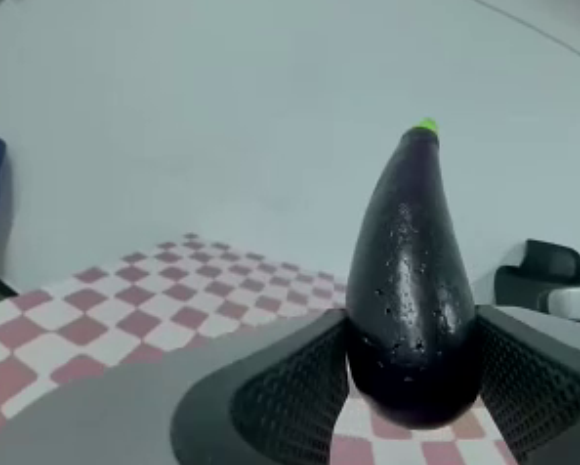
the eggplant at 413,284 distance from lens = 95 millimetres.
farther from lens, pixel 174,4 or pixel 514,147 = Pixel 174,4.
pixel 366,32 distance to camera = 1005 millimetres.
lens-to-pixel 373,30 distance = 997 millimetres.
